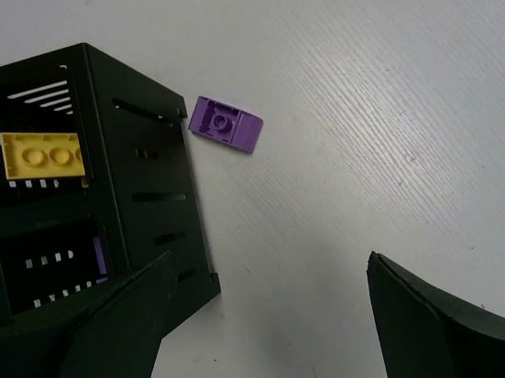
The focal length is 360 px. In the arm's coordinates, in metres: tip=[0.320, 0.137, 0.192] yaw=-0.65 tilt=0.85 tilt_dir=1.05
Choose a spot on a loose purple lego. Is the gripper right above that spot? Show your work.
Loose purple lego: at (225, 124)
Spot straight below the gripper: (309, 230)
Offset right in the picture ~ -0.071 m
Offset up in the picture ~ 0.092 m
Picture right, in the arm's axes = (cos(yaw), sin(yaw)) = (cos(-0.65), sin(-0.65)) = (0.796, -0.605)
Picture up, in the arm's axes = (-sin(yaw), cos(yaw)) = (0.605, 0.796)
Move = offset right * picture right + offset up * picture up = -0.071 * (0.796, -0.605) + 0.092 * (0.605, 0.796) = (-0.001, 0.116) m
Target = tip + move = (0.320, 0.137) + (-0.001, 0.116) = (0.319, 0.253) m
Length of the move = sqrt((-0.001)**2 + 0.116**2) = 0.116 m
Lined up (within 0.02 m)? 0.116 >= 0.02, so no
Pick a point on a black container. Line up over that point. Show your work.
Black container: at (130, 178)
Spot straight below the gripper: (309, 230)
Offset right in the picture ~ -0.105 m
Offset up in the picture ~ 0.039 m
Picture right, in the arm's axes = (cos(yaw), sin(yaw)) = (cos(-0.65), sin(-0.65)) = (0.796, -0.605)
Picture up, in the arm's axes = (-sin(yaw), cos(yaw)) = (0.605, 0.796)
Move = offset right * picture right + offset up * picture up = -0.105 * (0.796, -0.605) + 0.039 * (0.605, 0.796) = (-0.060, 0.095) m
Target = tip + move = (0.320, 0.137) + (-0.060, 0.095) = (0.260, 0.232) m
Length of the move = sqrt((-0.060)**2 + 0.095**2) = 0.112 m
Lined up already (within 0.02 m)? 0.112 >= 0.02, so no
